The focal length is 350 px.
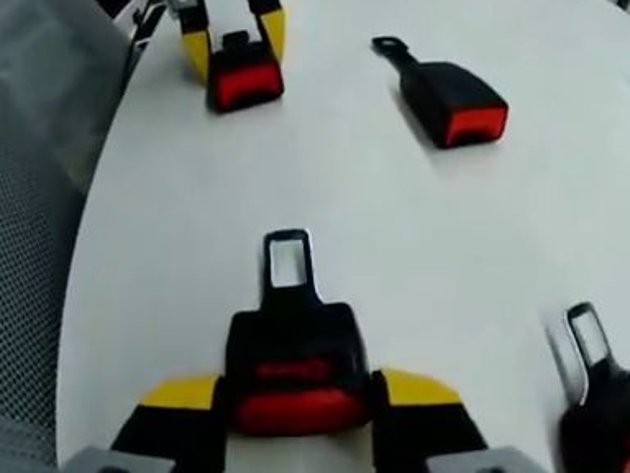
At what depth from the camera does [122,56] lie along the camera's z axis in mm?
299

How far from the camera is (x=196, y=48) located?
0.752 feet

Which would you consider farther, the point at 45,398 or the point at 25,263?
the point at 25,263

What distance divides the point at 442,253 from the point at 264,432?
10.9 centimetres

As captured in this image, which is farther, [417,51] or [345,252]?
[417,51]

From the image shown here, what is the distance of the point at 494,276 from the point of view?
0.147 meters

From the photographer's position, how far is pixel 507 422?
0.109 meters

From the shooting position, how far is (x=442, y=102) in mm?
177

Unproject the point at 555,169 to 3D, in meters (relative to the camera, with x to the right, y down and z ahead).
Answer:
(0.157, -0.041, 0.183)

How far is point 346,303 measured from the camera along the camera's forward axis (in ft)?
0.477

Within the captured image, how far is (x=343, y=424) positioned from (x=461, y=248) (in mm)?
98

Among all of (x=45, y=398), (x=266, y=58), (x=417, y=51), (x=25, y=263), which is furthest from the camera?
(x=417, y=51)

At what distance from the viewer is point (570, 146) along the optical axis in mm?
195

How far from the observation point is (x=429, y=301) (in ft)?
0.469

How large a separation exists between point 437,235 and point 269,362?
99 mm

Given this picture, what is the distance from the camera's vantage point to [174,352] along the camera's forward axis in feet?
0.443

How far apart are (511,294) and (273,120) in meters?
0.176

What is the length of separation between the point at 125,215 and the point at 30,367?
10.6 cm

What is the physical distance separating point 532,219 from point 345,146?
0.116 metres

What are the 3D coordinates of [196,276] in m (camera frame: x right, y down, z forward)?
(-0.056, 0.019, 0.156)

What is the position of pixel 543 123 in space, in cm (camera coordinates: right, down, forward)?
(17.3, -8.1, 20.9)

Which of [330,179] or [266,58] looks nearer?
[330,179]

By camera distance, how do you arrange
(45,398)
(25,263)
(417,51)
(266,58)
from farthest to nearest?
(417,51) > (266,58) > (25,263) > (45,398)
